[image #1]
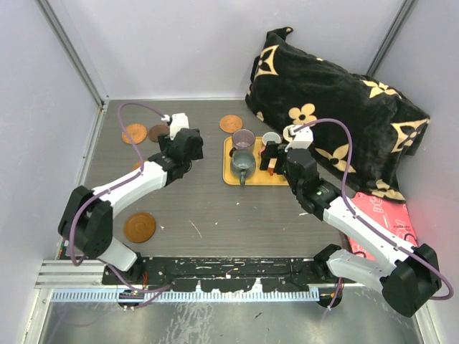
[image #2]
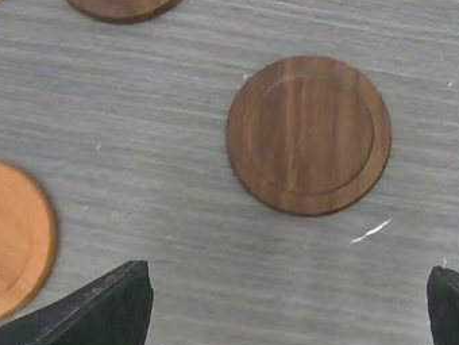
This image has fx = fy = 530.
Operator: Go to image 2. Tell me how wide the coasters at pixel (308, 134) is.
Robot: To grasp the coasters at pixel (308, 134), the gripper must open about 90 mm.
